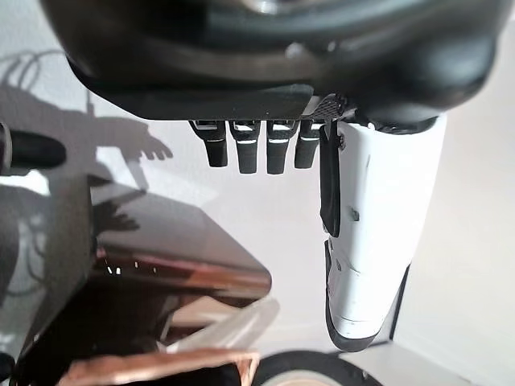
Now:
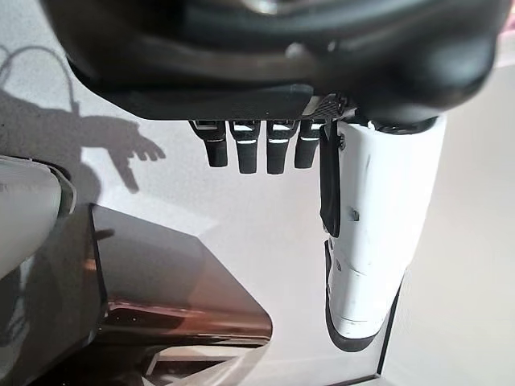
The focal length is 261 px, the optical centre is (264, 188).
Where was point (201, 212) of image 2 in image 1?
[203, 183]
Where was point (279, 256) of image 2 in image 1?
[285, 226]
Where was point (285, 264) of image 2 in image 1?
[291, 234]
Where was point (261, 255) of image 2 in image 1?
[267, 225]
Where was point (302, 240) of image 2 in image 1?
[307, 210]
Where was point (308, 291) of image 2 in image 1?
[316, 260]
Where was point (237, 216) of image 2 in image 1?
[240, 187]
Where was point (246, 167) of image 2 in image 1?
on the gripper
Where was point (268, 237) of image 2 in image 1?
[272, 207]
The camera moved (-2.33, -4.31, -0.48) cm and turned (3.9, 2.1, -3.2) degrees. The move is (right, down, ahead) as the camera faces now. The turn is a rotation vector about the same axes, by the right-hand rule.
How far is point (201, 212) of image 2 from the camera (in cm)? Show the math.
In image 1: (203, 183)
Lens distortion: small
With the camera's turn undone = (203, 183) rotated by (-3.9, -2.1, 3.2) degrees = (193, 197)
Parallax in y = 197 - 212 = -15 px
Pixels from centre = 197 - 188 = 9 px
Depth = (focal length · move down - pixels from centre · move ahead) / parallax = (261 · (-4.31) - 9 · (-0.48)) / (-15) = (-1124.91 - (-4.32)) / (-15) = -1120.59 / (-15) = 74.7 cm
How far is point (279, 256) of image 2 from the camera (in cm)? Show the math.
In image 1: (285, 226)
Lens distortion: small
With the camera's turn undone = (285, 226) rotated by (-3.9, -2.1, 3.2) degrees = (273, 245)
Parallax in y = 245 - 256 = -11 px
Pixels from centre = 245 - 188 = 57 px
Depth = (focal length · move down - pixels from centre · move ahead) / parallax = (261 · (-4.31) - 57 · (-0.48)) / (-11) = (-1124.91 - (-27.36)) / (-11) = -1097.55 / (-11) = 99.8 cm
